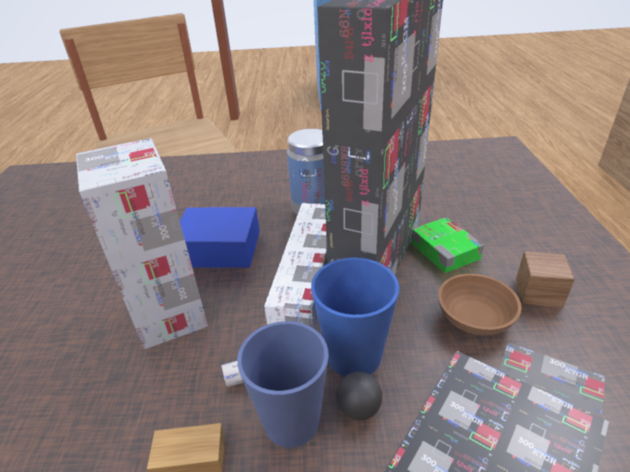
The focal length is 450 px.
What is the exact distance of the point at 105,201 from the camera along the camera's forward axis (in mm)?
367

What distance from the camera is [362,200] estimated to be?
0.40 metres

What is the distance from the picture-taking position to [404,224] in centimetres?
52.8

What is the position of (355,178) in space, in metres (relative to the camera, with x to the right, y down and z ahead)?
(0.035, -0.050, 0.391)

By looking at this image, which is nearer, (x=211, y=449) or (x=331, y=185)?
(x=211, y=449)

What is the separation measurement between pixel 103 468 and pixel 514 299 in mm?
411

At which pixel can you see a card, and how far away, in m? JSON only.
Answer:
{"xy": [555, 377], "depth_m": 0.416}

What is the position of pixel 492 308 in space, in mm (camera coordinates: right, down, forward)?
(191, 78, 484)

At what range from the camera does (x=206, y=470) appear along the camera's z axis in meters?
0.36

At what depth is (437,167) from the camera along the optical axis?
757 millimetres

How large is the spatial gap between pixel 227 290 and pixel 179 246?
0.13 m

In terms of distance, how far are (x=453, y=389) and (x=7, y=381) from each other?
42.4cm

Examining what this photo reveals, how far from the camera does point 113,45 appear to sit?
5.169ft

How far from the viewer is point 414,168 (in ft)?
1.68

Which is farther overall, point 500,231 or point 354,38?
point 500,231

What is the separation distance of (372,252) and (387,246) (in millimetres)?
46

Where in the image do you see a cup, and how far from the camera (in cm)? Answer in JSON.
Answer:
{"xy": [283, 369], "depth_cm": 39.1}

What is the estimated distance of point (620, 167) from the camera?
2.15m

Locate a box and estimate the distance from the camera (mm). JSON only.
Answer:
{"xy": [376, 122], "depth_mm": 354}

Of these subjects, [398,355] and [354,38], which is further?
[398,355]
